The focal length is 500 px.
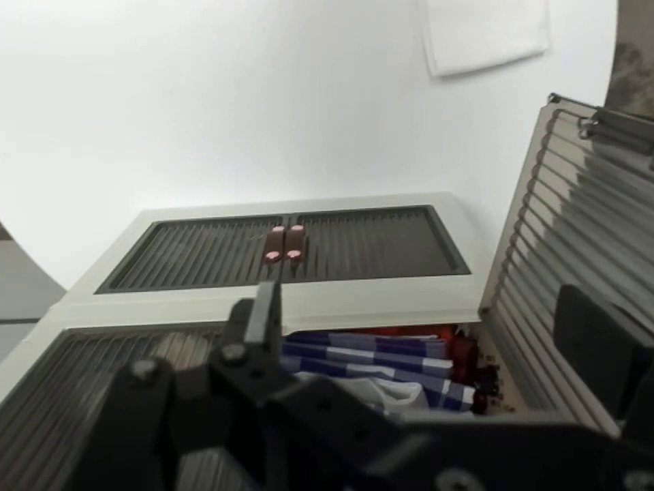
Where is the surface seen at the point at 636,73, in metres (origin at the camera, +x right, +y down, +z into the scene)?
(0.853, -0.475, 1.390)

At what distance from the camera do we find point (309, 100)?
2.252 feet

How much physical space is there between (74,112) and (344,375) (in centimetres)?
54.0

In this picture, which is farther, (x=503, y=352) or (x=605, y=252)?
(x=503, y=352)

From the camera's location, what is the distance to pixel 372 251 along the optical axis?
581mm

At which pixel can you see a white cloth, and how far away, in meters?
(400,393), 0.440 meters

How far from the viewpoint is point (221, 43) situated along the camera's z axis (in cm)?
65.8

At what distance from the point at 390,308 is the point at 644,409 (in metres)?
0.365

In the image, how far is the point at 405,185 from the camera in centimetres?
73.5

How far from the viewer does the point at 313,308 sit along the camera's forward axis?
18.57 inches

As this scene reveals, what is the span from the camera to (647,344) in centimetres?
12.4

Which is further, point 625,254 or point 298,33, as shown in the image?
point 298,33

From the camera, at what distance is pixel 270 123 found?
701mm

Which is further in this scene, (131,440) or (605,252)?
(605,252)

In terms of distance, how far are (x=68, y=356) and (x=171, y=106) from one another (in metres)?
0.383

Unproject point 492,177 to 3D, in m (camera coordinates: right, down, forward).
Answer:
(0.241, -0.099, 0.729)

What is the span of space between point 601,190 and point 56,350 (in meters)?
0.453

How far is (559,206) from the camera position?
342mm
